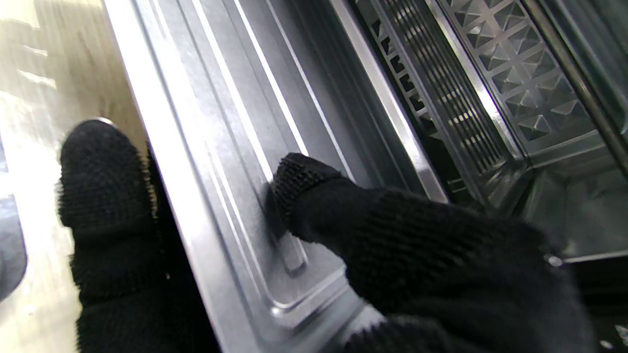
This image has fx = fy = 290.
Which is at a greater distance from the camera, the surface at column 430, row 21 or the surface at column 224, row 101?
surface at column 430, row 21
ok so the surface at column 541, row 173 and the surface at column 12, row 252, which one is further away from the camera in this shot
surface at column 541, row 173
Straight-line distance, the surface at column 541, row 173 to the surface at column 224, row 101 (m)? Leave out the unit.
0.222
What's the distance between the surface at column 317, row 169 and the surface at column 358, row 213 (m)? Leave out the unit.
0.024
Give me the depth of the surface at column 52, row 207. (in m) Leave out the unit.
0.112
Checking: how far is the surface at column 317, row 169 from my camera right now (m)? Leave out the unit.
0.089
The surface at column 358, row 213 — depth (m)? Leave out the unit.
0.070
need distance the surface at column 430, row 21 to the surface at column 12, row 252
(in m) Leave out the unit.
0.293
